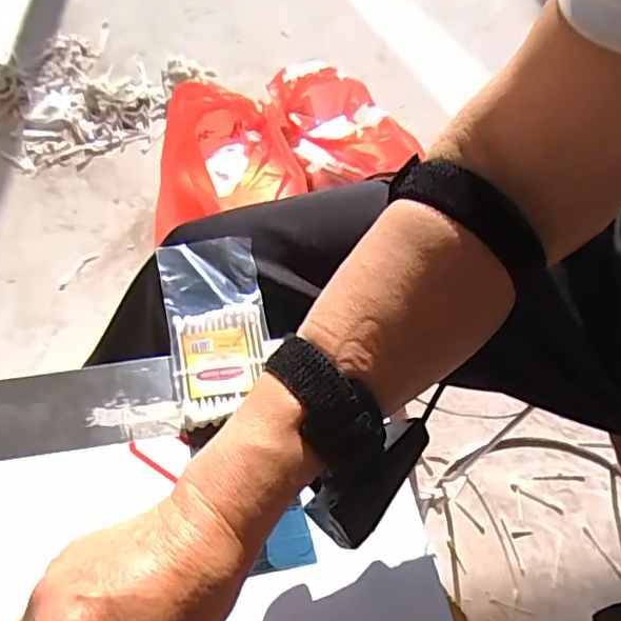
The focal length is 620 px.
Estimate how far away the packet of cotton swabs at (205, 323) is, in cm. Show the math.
Endpoints: (195, 242), (221, 424)
Actual size ~ 12.0 cm
Size in the image = sqrt((221 - 195)**2 + (424 - 242)**2) = 184 px
Depth = focal length * actual size / size in the image = 620 * 12.0 / 184 = 40.4 cm
